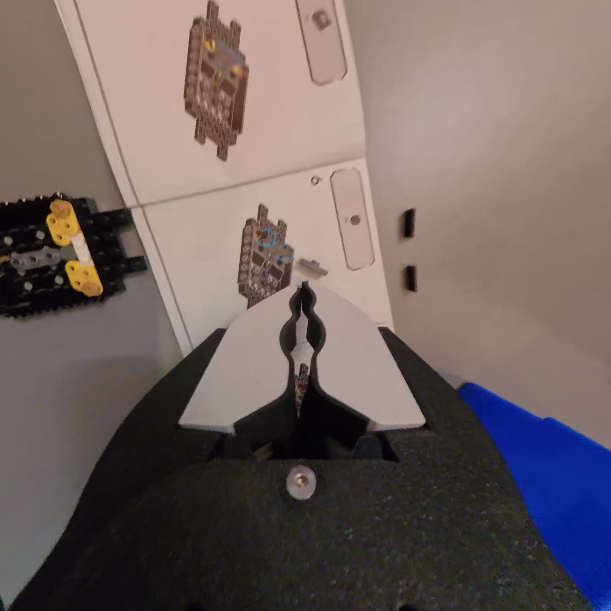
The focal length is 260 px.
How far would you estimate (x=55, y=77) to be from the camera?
0.122 metres

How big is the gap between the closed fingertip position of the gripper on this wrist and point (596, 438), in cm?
25.4

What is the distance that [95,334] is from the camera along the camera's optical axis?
0.482ft

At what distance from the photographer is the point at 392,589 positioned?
0.124 ft

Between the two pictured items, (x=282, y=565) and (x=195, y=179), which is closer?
(x=282, y=565)

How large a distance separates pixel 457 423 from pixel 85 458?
21.2 centimetres

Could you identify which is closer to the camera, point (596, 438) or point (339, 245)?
point (339, 245)

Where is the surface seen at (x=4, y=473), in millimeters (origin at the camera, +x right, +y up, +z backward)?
(-185, -103, -158)

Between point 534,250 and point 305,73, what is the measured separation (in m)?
0.169

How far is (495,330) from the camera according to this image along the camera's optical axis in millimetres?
170

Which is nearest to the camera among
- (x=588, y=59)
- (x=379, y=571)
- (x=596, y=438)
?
(x=379, y=571)

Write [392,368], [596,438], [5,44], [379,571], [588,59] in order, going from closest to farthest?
[379,571] < [392,368] < [5,44] < [588,59] < [596,438]

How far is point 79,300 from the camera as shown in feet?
0.444

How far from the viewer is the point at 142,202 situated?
134 mm

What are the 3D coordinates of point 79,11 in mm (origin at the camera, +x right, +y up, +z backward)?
(-104, 135, -117)

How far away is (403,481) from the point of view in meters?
0.050

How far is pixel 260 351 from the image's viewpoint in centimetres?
8.5

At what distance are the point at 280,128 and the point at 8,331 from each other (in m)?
0.186

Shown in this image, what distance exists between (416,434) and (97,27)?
21.0 cm

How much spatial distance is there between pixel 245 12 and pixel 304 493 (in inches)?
7.62

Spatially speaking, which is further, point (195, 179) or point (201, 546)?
point (195, 179)

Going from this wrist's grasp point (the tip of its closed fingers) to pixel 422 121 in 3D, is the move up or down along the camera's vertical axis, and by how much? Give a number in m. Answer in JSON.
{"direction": "up", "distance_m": 0.092}

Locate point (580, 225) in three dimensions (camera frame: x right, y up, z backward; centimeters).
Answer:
(17.3, 5.0, -16.1)

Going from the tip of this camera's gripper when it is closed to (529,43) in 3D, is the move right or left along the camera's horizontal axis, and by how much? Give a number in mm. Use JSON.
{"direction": "right", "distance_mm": 122}

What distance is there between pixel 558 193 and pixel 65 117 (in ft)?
0.897

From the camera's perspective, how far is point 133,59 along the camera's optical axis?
12.2 cm

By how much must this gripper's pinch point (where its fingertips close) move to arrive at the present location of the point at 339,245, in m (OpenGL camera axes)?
(0.020, 0.025, -0.004)
